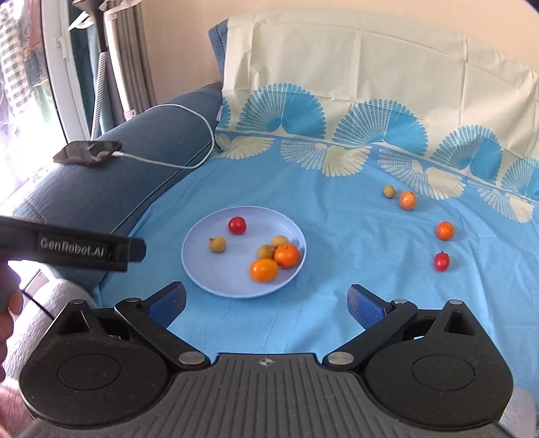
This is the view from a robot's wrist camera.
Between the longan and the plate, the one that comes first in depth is the plate.
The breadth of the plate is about 0.194 meters.
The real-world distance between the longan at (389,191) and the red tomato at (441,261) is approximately 0.202 meters.
